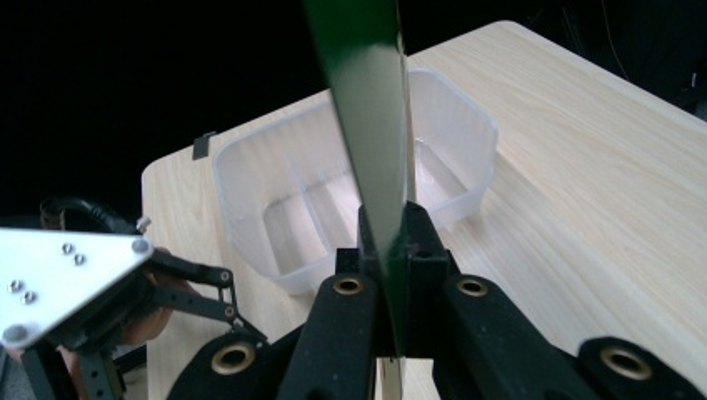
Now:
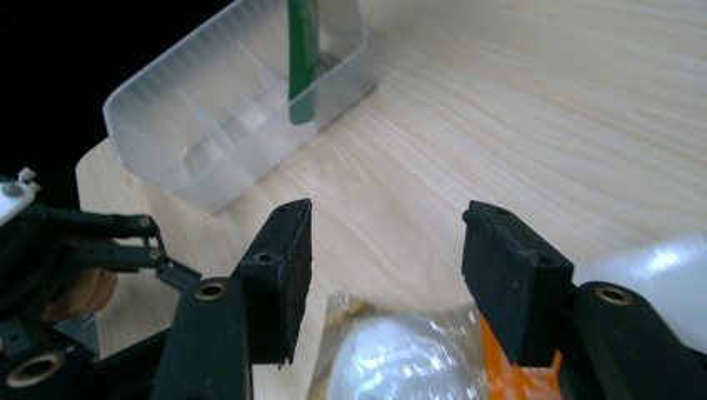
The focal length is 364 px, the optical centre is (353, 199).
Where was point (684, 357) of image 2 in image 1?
on the gripper
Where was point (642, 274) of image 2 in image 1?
out of view
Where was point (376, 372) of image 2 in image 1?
out of view
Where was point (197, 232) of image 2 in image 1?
[269, 309]
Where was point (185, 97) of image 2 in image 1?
[286, 160]
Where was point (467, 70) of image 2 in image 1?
[577, 231]
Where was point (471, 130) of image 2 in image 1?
[575, 306]
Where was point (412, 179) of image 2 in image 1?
hidden
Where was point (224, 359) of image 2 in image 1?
on the gripper
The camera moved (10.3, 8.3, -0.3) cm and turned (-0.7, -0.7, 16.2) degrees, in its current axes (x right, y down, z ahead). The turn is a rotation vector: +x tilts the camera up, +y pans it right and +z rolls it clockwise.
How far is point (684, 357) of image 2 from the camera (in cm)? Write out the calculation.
Same point in image 1: it moves with the camera, so can't triangulate
Depth ≈ 5.2 cm
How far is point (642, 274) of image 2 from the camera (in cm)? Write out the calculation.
Same point in image 1: out of view, so can't triangulate
Depth ≈ 19.1 cm
